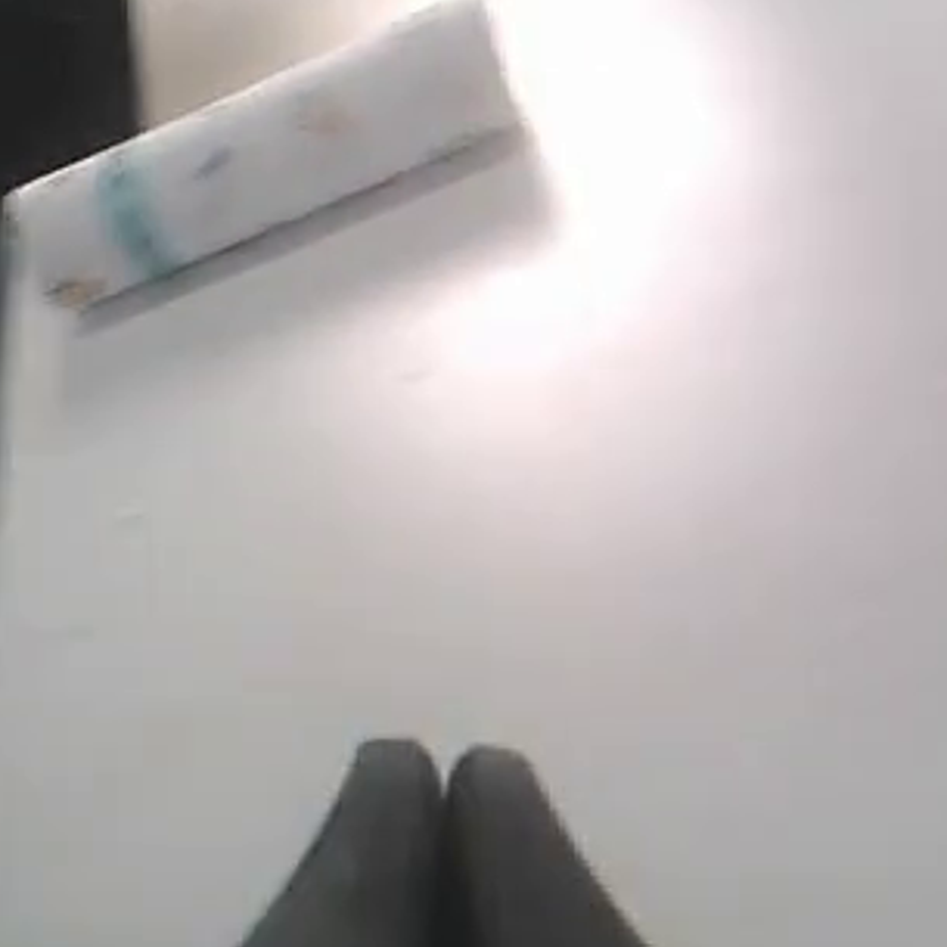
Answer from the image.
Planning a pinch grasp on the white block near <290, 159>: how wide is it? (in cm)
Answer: 7
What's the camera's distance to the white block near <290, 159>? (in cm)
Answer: 74
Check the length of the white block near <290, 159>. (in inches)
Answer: 10
